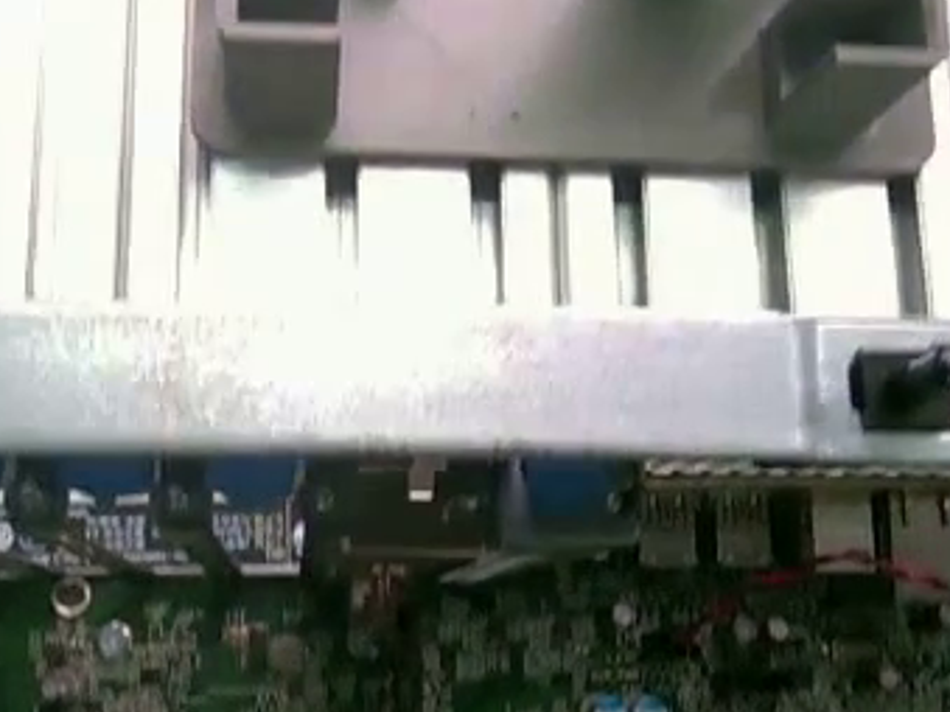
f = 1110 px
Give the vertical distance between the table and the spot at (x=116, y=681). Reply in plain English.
Measured up from the table, the spot at (x=116, y=681) is at 1.7 centimeters.
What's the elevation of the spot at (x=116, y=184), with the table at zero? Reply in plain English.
Measured up from the table, the spot at (x=116, y=184) is at 0.0 centimeters.
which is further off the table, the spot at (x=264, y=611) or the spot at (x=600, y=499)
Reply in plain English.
Of the spot at (x=264, y=611) and the spot at (x=600, y=499), the spot at (x=600, y=499) is higher.
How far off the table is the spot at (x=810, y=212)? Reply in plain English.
Measured up from the table, the spot at (x=810, y=212) is at 0.0 centimeters.
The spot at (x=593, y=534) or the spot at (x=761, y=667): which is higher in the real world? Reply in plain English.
The one that's higher is the spot at (x=593, y=534).
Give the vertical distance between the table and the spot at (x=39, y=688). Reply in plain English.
The spot at (x=39, y=688) is 1.8 centimeters above the table.
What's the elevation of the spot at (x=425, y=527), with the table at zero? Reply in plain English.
Measured up from the table, the spot at (x=425, y=527) is at 12.5 centimeters.
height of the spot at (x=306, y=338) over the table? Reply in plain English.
Measured up from the table, the spot at (x=306, y=338) is at 16.7 centimeters.
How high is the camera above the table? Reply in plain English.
The camera is 27.9 centimeters above the table.
